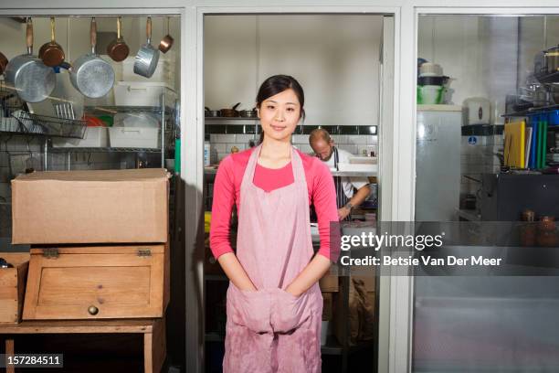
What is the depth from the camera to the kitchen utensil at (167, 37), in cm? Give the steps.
Opposite edges: (169, 16), (159, 50)
True size across the line of sight ≈ 15.9 cm
Size in the image = √((169 - 159)² + (50 - 16)²) = 35 px
Focal length ≈ 520 px
Distance = focal length · true size / size in the image = 520 · 15.9 / 35 = 236.2 cm
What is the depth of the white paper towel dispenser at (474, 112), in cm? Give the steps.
Opposite edges: (461, 111), (491, 111)
True size across the line of sight ≈ 12.6 cm
Size in the image = 491 - 461 = 30 px
Distance = focal length · true size / size in the image = 520 · 12.6 / 30 = 218.4 cm
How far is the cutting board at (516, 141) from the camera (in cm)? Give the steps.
Opposite edges: (515, 120), (515, 169)
True size across the line of sight ≈ 20.8 cm
Size in the image = 169 - 120 = 49 px
Distance = focal length · true size / size in the image = 520 · 20.8 / 49 = 220.7 cm
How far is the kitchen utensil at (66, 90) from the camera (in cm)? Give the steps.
Opposite edges: (64, 68), (64, 118)
True size across the line of sight ≈ 22.8 cm
Size in the image = 118 - 68 = 50 px
Distance = focal length · true size / size in the image = 520 · 22.8 / 50 = 237.1 cm
